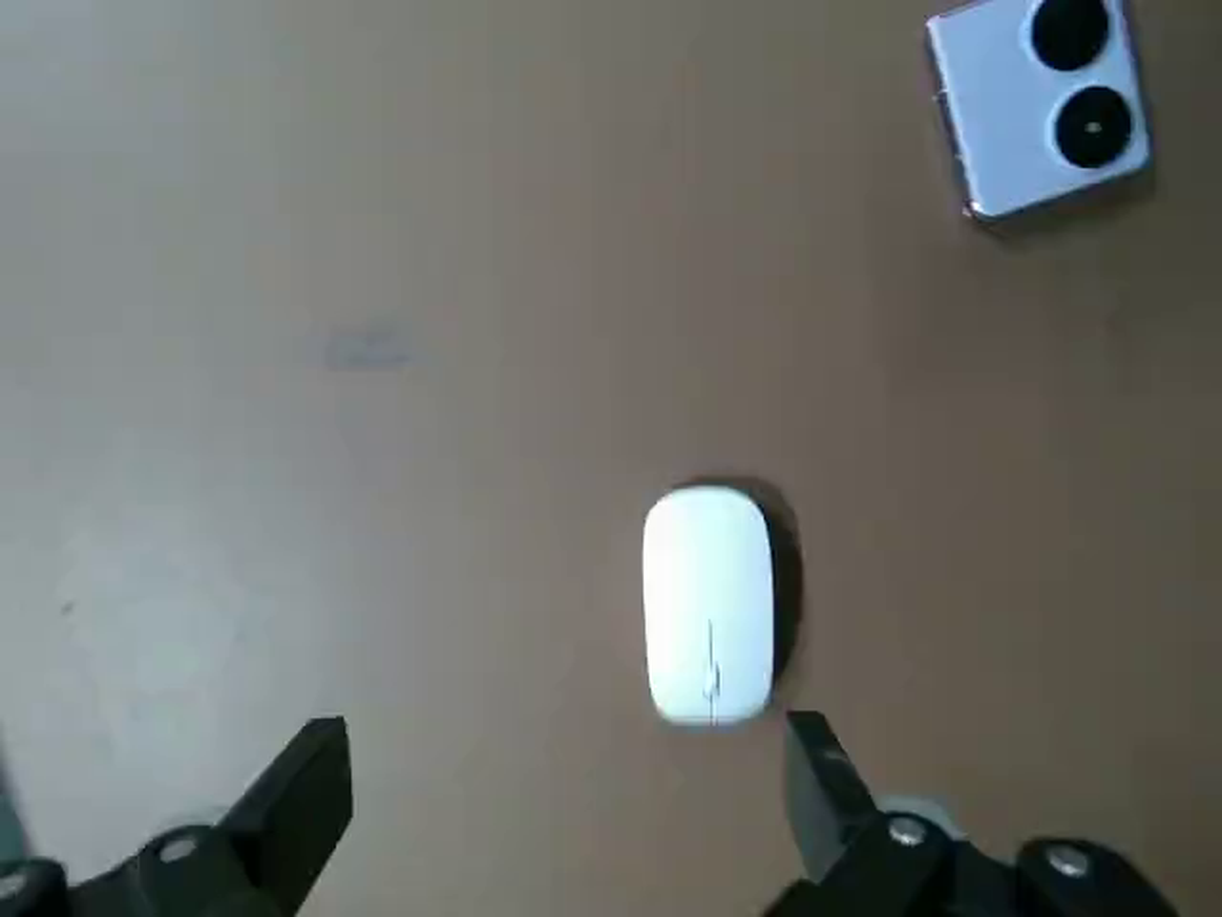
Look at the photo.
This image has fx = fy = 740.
Query: Measure the mouse for me, longest side.
a) 7 cm
b) 11 cm
Result: b)
